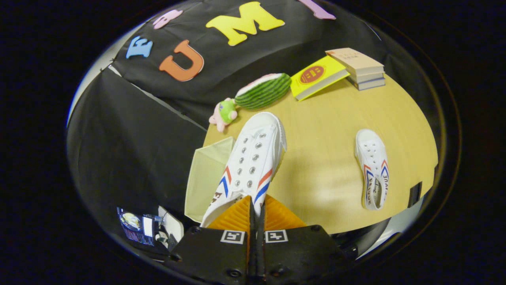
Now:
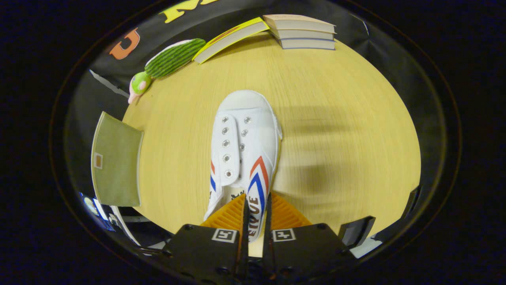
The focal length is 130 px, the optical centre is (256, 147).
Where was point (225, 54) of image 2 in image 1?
[319, 93]
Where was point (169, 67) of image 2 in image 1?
[268, 101]
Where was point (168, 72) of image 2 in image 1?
[266, 105]
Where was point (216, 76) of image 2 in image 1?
[329, 114]
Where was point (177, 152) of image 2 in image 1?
[324, 170]
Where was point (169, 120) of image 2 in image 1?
[303, 147]
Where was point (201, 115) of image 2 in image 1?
[336, 144]
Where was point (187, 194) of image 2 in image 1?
[339, 196]
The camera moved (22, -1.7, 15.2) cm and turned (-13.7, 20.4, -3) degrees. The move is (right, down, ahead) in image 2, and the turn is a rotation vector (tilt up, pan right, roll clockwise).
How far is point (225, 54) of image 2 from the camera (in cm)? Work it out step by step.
Same point in image 1: (319, 93)
Lens distortion: too large to triangulate
Estimated depth ≈ 30.3 cm
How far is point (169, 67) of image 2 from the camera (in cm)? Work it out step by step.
Same point in image 1: (268, 101)
Lens distortion: too large to triangulate
Estimated depth ≈ 31.1 cm
